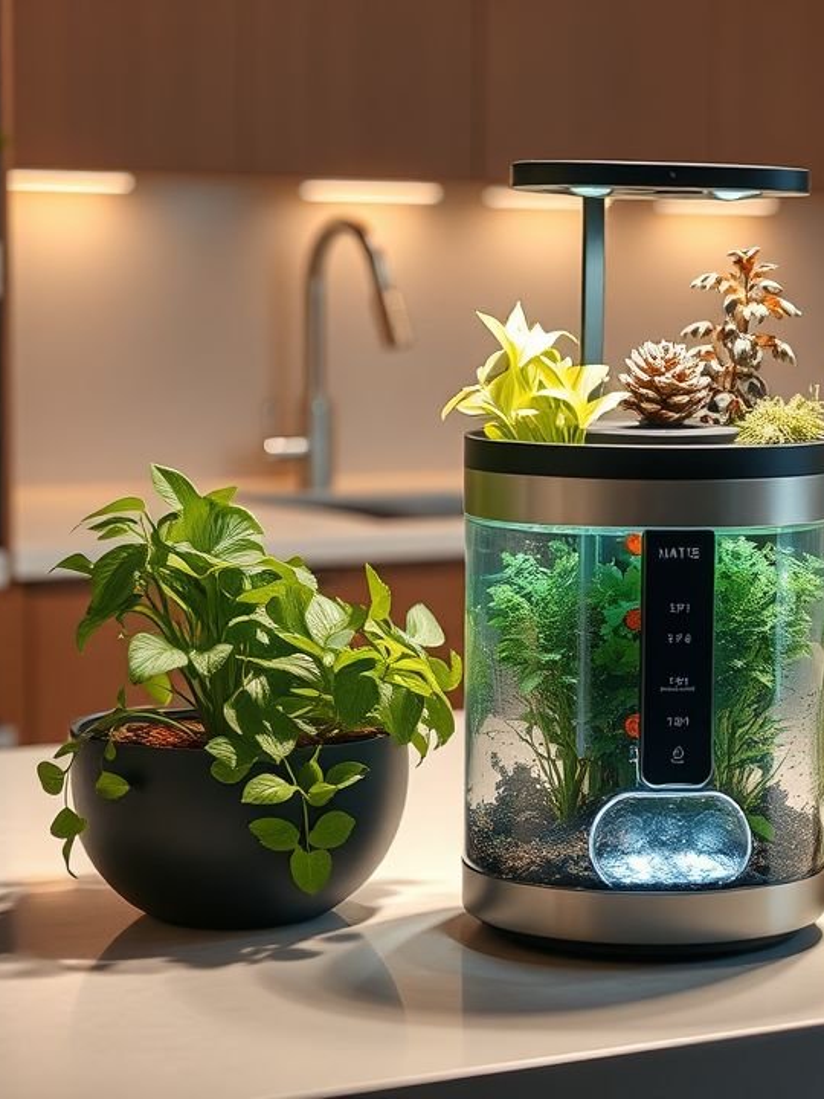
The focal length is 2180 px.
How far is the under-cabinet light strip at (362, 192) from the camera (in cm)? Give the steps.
Endpoints: (298, 190), (443, 194)
Real size ≈ 26.1 cm
Size in pixels = √((443 - 298)² + (194 - 190)²) = 145 px
Depth = focal length × real size / size in pixels = 2180 × 26.1 / 145 = 392.4 cm
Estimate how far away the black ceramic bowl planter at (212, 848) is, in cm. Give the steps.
Endpoints: (62, 796), (407, 792)
Real size ≈ 19.1 cm
Size in pixels = √((407 - 62)² + (796 - 792)²) = 345 px
Depth = focal length × real size / size in pixels = 2180 × 19.1 / 345 = 120.7 cm
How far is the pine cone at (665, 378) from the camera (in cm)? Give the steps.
Endpoints: (619, 383), (713, 383)
Real size ≈ 5.3 cm
Size in pixels = 713 - 619 = 94 px
Depth = focal length × real size / size in pixels = 2180 × 5.3 / 94 = 122.9 cm
